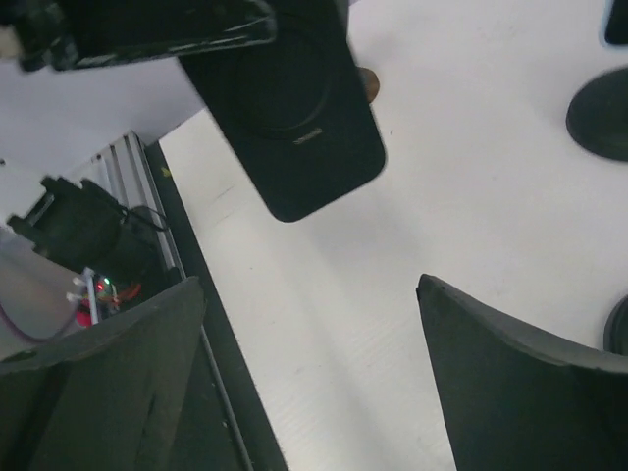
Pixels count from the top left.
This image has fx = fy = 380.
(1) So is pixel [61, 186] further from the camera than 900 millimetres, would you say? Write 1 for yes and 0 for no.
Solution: 0
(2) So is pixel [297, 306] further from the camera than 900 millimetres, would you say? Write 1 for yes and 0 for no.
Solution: 0
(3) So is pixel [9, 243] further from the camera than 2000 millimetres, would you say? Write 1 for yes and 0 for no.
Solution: 0
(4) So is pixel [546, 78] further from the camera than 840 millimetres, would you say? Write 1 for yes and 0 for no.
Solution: 0
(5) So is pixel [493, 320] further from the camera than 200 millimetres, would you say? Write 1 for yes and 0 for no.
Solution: 0
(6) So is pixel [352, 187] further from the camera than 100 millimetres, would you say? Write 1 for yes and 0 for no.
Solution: 1
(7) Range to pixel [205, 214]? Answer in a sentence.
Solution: It's 506 millimetres away.
